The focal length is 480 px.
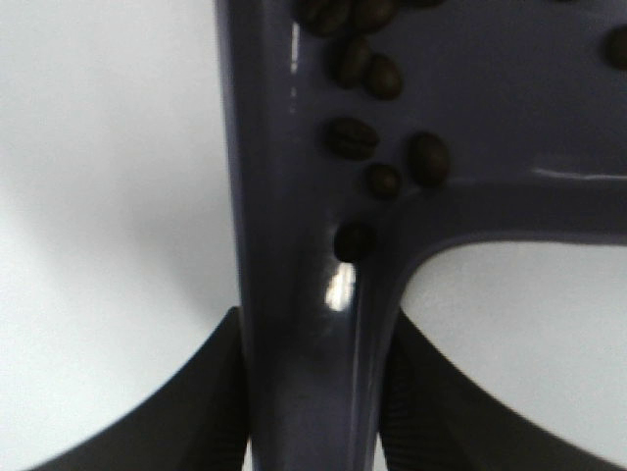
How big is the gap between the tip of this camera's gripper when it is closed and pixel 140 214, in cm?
5.6

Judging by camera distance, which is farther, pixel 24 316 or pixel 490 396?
pixel 24 316

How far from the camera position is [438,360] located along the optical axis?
92 mm

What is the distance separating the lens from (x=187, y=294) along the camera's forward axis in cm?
14.2

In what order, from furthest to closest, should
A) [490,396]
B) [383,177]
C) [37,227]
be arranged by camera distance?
[37,227] → [383,177] → [490,396]

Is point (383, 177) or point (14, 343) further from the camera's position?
point (14, 343)

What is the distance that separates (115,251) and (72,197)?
1.9 cm

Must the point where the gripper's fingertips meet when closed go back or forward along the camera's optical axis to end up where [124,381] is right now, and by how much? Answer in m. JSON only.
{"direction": "forward", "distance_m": 0.042}

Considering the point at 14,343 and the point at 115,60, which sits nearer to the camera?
the point at 115,60

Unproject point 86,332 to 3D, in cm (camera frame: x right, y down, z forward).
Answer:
(-7.1, 3.7, 15.4)

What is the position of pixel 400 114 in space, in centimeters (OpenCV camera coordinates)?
(1.8, -2.0, 9.9)

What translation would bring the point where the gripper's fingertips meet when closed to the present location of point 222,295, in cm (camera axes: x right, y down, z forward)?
(-2.6, -0.8, 2.0)

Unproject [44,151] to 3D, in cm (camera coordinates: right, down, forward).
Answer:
(-6.7, -1.6, 12.3)

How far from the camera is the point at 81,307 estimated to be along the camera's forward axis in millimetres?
149

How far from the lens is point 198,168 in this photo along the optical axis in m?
0.120

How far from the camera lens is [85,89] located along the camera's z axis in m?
0.114

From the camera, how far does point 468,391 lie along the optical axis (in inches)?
3.20

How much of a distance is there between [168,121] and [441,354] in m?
0.079

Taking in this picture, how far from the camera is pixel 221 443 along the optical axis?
8.2cm

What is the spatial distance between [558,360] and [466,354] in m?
0.026

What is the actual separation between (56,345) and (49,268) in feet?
0.105

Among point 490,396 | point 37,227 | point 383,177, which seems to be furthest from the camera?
point 37,227

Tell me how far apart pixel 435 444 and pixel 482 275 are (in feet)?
0.215

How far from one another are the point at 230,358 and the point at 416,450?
0.037 meters

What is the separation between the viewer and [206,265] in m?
0.136

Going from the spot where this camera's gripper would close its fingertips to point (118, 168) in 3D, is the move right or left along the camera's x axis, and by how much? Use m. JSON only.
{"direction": "left", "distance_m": 0.049}

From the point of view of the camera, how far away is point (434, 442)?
72mm
